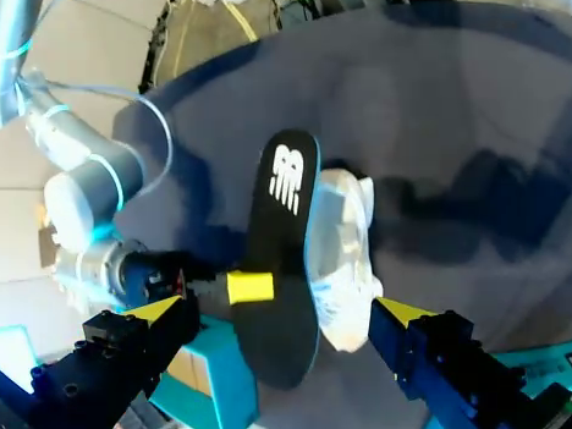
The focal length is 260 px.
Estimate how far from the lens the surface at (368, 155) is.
Its depth is about 39.2 cm.

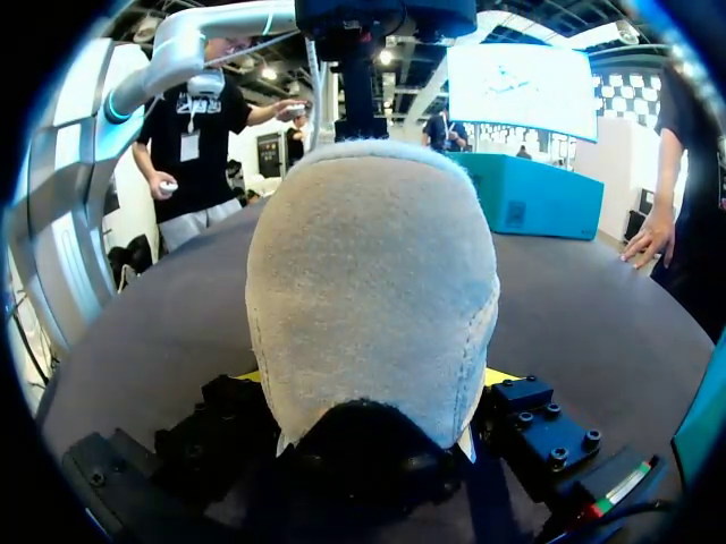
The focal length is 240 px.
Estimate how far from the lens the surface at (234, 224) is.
Its depth is about 48.4 cm.

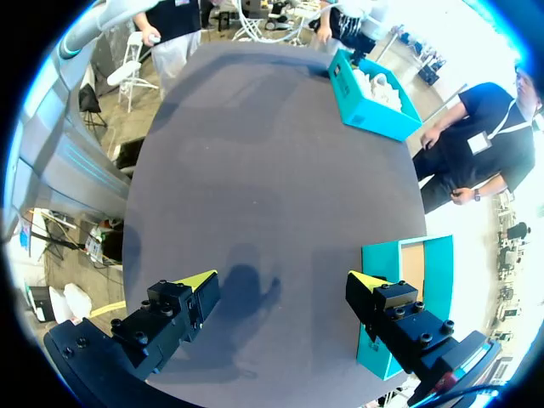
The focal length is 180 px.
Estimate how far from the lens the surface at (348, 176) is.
Its depth is about 49.2 cm.

